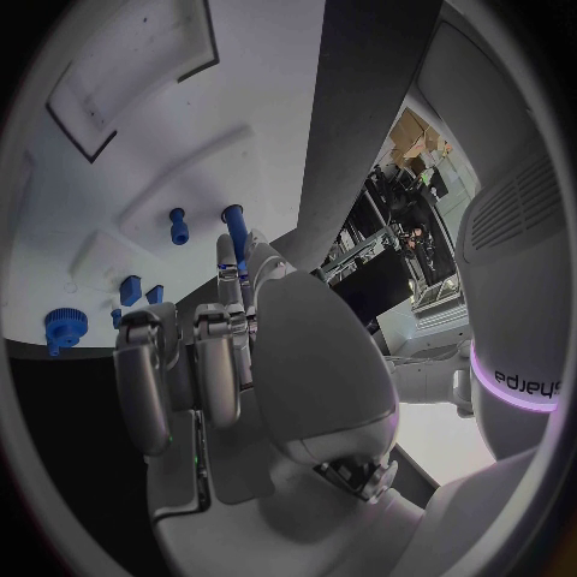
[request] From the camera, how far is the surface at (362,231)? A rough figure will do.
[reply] 51 inches
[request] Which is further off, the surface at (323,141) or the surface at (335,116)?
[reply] the surface at (323,141)
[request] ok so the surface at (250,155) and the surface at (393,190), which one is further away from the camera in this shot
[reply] the surface at (393,190)
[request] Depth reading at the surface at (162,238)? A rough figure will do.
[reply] 4 inches
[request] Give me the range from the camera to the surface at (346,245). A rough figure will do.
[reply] 68 inches
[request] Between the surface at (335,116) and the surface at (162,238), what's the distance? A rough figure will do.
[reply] 7 inches
